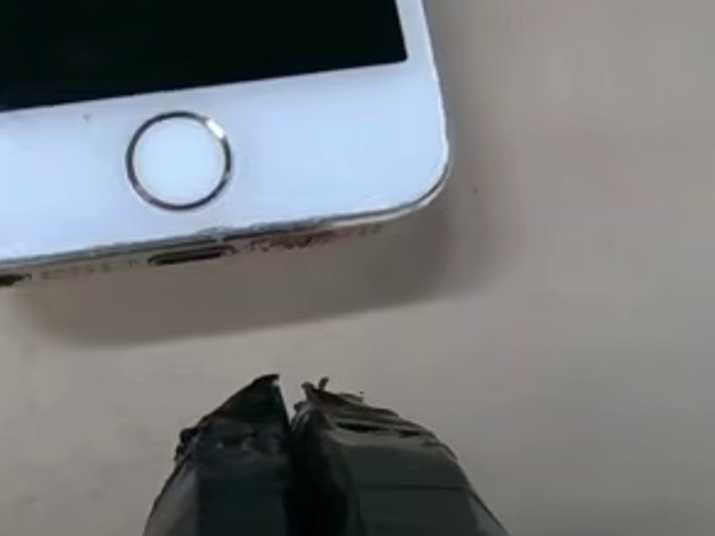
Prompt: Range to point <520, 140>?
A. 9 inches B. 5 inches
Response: B

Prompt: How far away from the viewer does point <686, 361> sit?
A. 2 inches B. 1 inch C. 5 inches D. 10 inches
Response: C

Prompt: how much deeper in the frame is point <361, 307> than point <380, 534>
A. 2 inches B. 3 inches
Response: A

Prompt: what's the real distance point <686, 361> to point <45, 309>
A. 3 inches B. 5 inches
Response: A

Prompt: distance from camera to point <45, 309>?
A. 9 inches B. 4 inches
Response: B

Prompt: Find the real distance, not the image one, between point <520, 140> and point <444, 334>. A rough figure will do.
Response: 1 inch

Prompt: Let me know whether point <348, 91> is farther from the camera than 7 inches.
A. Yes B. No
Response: B

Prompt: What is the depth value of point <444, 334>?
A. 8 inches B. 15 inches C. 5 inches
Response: C

